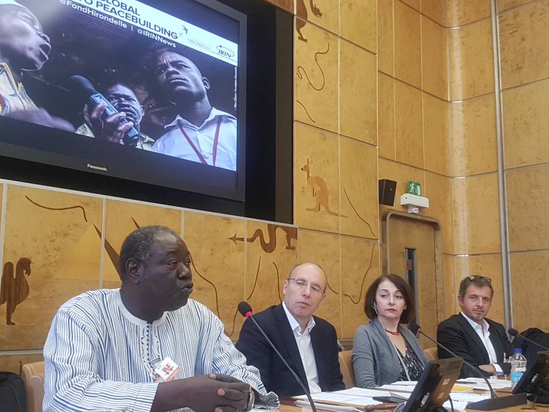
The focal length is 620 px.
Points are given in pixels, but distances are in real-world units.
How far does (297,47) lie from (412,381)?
2691mm

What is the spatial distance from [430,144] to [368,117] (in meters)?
1.55

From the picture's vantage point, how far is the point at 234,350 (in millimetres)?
2335

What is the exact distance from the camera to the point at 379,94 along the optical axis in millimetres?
6087

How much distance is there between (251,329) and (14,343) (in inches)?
43.5

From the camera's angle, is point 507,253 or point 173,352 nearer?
point 173,352

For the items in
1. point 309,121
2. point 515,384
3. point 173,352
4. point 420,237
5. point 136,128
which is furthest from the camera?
point 420,237

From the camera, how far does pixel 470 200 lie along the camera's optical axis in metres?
6.66

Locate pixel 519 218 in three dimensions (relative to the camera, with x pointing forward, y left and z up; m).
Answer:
(6.28, -2.43, -0.13)

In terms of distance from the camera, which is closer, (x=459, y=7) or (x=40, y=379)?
(x=40, y=379)

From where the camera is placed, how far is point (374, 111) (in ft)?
17.7

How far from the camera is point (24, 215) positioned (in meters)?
2.95

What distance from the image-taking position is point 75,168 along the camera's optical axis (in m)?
3.27

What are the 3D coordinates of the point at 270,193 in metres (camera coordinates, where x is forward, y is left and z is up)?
(4.46, 0.03, 0.09)

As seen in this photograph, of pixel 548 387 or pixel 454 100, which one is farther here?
pixel 454 100

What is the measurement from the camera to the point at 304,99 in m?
4.76

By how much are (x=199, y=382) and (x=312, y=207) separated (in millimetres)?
3091

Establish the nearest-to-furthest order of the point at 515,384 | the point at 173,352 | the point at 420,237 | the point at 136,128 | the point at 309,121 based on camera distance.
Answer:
the point at 173,352, the point at 515,384, the point at 136,128, the point at 309,121, the point at 420,237

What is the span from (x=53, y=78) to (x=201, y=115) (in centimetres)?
105

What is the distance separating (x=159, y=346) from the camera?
6.86ft

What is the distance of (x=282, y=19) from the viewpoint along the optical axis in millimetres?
4752

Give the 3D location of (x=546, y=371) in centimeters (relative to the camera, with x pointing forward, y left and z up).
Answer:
(238, -103, -63)

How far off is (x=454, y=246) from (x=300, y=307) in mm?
3875
